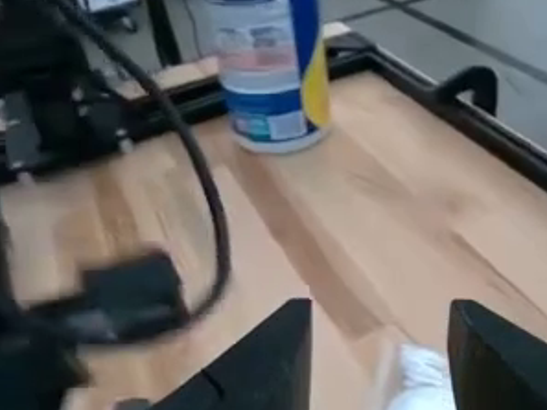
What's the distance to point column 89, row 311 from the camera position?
22.0 cm
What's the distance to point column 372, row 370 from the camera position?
38.6 cm
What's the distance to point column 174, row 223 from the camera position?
55.2 cm
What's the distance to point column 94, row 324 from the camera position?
22.5 cm
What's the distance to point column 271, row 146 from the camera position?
61.1 cm
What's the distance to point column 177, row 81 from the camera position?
79.8 cm
